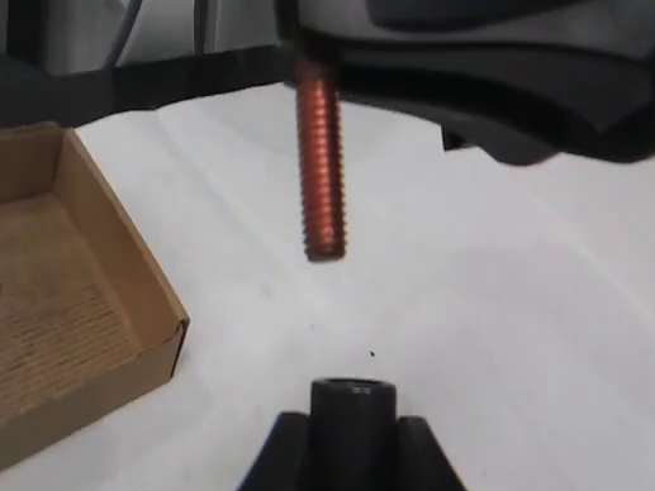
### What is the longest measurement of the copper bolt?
Around 3.5cm long.

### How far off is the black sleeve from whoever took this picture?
I'd estimate 11.3cm.

